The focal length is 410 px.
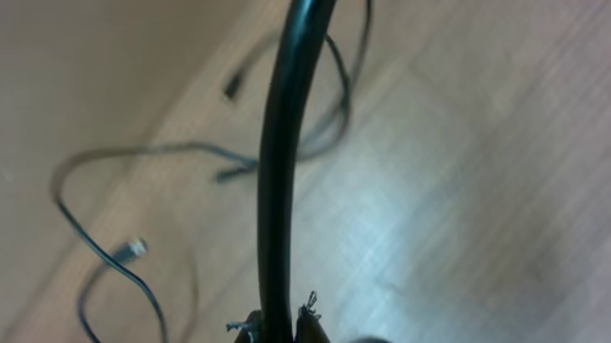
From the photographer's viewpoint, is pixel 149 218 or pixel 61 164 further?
pixel 149 218

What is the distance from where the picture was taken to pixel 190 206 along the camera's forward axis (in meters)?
0.39

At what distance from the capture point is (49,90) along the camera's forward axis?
11.96 inches

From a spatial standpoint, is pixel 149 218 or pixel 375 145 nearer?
pixel 375 145

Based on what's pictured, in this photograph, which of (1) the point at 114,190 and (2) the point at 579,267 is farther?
(1) the point at 114,190

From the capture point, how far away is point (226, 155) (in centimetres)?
39.0

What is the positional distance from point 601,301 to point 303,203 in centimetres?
23.3

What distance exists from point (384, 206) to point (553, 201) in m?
0.12

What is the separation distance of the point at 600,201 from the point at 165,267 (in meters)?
0.37

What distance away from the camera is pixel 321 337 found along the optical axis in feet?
0.25

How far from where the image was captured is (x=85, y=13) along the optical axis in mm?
289

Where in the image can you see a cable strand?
(286,150)

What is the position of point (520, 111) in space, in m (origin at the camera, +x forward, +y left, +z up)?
(0.322, -0.168, 0.047)

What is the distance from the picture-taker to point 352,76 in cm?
36.6

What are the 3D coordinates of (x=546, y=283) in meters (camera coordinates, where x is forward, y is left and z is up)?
(0.299, -0.178, -0.083)

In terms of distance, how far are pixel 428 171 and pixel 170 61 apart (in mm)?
253

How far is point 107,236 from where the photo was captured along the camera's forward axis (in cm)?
41.6

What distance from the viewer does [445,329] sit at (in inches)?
12.33
